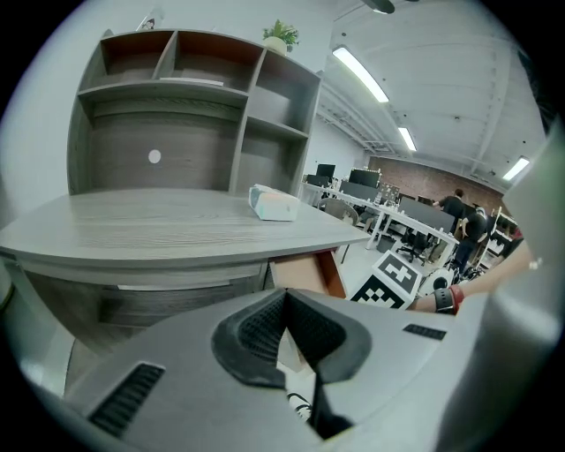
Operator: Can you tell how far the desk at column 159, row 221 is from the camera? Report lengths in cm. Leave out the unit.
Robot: 17
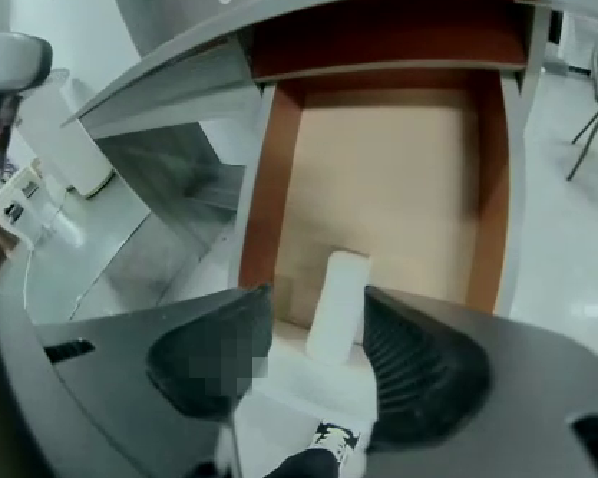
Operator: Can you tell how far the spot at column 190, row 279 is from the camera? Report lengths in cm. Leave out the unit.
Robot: 92
